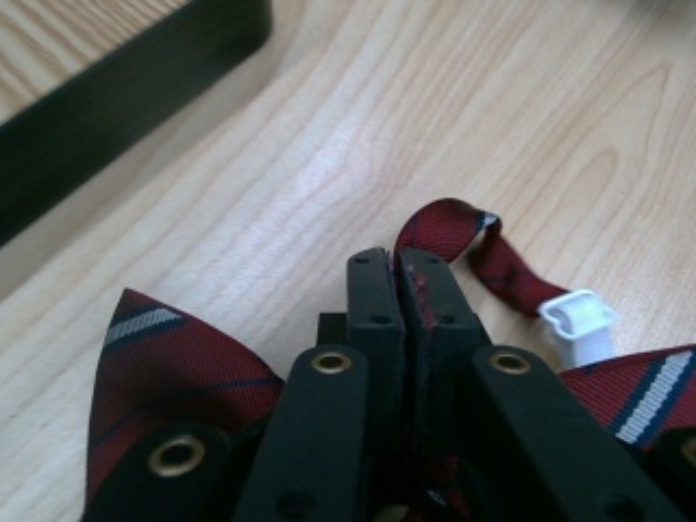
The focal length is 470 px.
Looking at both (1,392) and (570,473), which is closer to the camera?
(570,473)

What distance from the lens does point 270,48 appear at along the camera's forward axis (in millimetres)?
164

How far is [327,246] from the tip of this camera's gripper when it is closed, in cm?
2.9

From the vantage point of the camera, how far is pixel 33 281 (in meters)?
0.126

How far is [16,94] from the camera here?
0.141 m

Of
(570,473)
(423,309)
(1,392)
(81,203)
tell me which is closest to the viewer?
(570,473)

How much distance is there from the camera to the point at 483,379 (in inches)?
2.66

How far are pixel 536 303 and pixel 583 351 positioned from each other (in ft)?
0.049

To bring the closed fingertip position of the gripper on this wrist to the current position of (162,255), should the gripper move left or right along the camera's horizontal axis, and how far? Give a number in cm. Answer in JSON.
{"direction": "left", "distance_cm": 6.1}

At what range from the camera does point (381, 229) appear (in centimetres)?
13.8

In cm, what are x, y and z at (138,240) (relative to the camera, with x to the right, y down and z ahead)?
(-5.9, -0.6, 13.3)

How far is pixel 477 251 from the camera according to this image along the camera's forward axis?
0.400 ft

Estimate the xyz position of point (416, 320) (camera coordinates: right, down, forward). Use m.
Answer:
(0.012, 0.011, 0.084)

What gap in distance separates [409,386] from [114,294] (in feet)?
0.280

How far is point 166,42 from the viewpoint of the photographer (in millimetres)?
131

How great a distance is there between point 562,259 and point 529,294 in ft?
0.113

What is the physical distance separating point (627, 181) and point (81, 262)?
0.165 metres

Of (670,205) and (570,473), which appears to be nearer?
(570,473)

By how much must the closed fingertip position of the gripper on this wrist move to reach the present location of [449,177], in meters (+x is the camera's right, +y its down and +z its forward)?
(0.022, -0.034, 0.033)

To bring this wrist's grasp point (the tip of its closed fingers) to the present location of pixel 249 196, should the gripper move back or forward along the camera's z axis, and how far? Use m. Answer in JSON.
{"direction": "forward", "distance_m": 0.027}

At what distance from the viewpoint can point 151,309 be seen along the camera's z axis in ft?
0.323

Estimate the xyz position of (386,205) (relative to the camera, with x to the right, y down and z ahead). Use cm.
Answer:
(1.1, -1.7, 14.1)

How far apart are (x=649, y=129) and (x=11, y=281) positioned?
0.660ft

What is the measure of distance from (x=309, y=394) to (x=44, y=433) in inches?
3.38

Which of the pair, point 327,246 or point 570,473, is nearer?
point 570,473

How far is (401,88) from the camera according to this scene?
0.525 ft

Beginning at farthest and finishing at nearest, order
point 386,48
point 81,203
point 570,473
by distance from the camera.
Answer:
1. point 386,48
2. point 81,203
3. point 570,473
